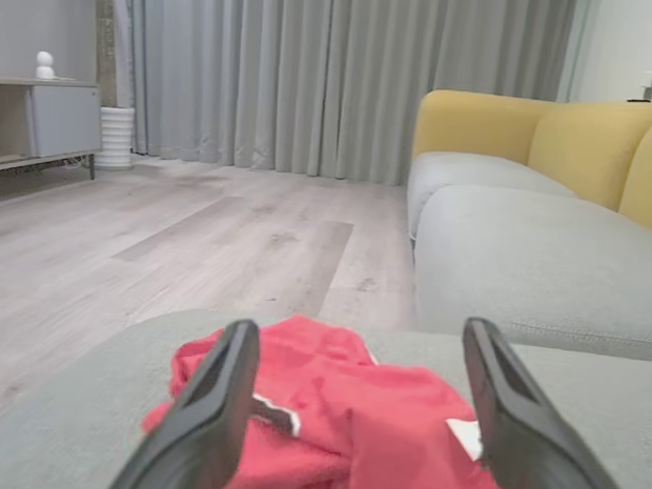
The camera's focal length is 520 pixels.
Locate a red garment and estimate the distance from the camera (cm). Answer in JSON.
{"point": [360, 444], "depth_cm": 20}
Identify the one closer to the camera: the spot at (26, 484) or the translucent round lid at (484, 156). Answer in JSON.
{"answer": null}
Distance of the spot at (292, 231) relative to the spot at (583, 5)? Measure in cm. Answer in JSON.
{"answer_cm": 240}
